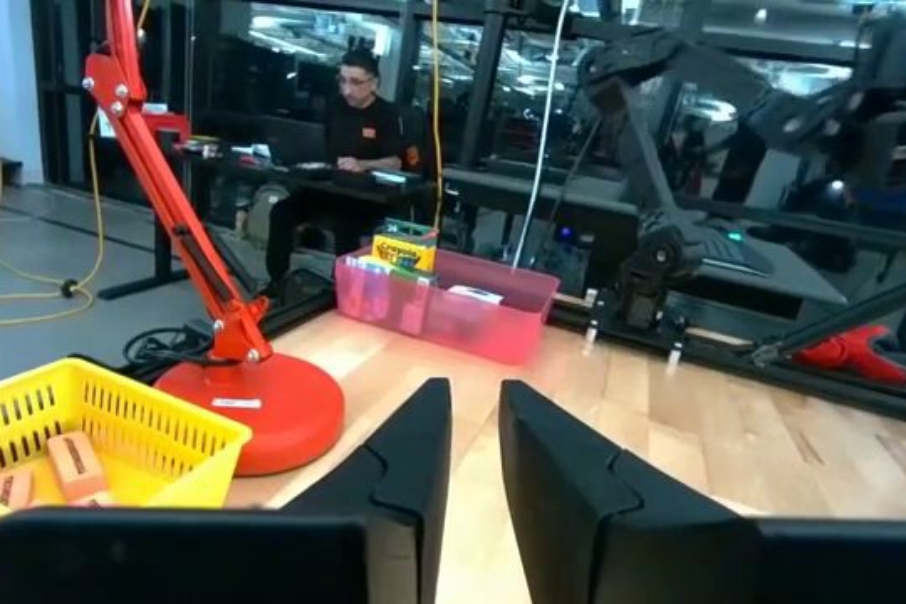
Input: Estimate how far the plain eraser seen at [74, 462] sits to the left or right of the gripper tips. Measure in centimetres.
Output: It comes to 22.6 cm to the left.
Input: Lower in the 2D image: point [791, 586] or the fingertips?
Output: Point [791, 586] is lower in the 2D image.
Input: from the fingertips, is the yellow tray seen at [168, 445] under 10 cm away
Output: No
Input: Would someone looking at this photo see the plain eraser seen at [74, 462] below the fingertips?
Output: Yes.
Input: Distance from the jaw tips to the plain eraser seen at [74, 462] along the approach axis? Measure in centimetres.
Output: Close to 18.4 cm.
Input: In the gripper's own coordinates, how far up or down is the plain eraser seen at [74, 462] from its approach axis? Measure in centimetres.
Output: You'd move 14.9 cm down.
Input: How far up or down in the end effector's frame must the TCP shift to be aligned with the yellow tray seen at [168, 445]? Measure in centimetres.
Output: The gripper should go 14.5 cm down.
